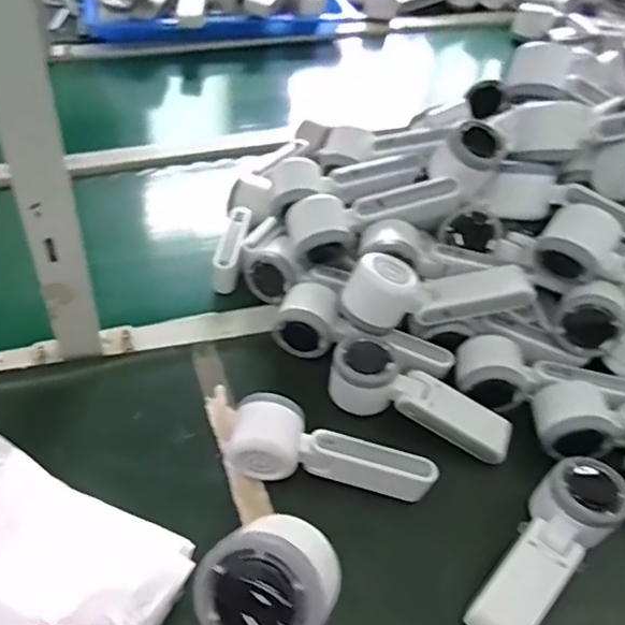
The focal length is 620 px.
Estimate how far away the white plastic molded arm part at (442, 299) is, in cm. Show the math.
Edges: (342, 288), (530, 304)
Actual span ≈ 17.6 cm
Span in pixels = √((530 − 342)² + (304 − 288)²) = 189 px
Distance = focal length × actual span / span in pixels = 620 × 17.6 / 189 = 57.7 cm
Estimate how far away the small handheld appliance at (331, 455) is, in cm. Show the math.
Edges: (233, 418), (421, 499)
Actual span ≈ 17.2 cm
Span in pixels = √((421 − 233)² + (499 − 418)²) = 205 px
Distance = focal length × actual span / span in pixels = 620 × 17.2 / 205 = 52.0 cm
